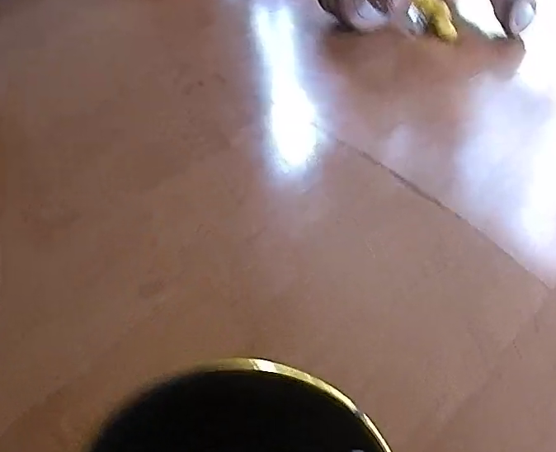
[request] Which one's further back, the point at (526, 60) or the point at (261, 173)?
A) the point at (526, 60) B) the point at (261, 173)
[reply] A
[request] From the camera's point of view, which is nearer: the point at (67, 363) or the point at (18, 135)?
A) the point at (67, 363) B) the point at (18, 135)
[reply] A
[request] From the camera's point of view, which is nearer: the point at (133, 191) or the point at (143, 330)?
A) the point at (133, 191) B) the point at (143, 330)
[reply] B
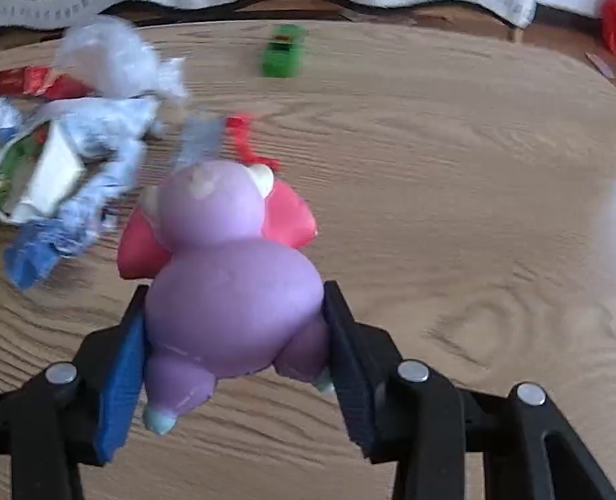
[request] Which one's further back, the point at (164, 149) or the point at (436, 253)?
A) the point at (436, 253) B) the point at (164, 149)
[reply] B
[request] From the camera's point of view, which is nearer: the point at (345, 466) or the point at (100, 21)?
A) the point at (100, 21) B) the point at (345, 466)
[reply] B
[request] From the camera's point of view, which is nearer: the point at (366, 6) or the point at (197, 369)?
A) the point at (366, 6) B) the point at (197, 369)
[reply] B
